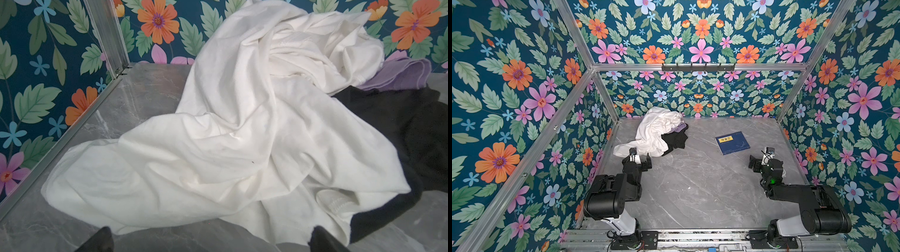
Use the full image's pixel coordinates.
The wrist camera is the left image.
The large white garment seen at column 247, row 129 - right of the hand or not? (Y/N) Y
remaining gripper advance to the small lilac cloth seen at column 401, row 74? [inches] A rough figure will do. It's 6 inches.
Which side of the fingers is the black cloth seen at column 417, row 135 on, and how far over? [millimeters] Roughly 202 millimeters to the right.
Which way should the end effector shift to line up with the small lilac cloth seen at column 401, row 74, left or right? Right, judging by the image.
